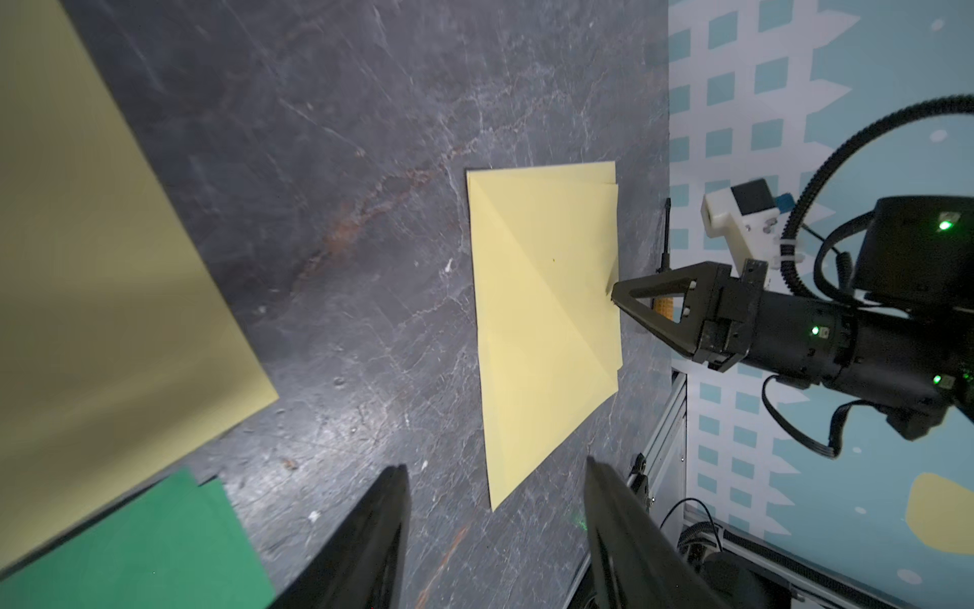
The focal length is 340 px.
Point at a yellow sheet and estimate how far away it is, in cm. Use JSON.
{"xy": [543, 214], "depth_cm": 23.0}
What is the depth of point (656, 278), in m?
0.307
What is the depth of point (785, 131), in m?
0.403
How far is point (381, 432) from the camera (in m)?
0.152
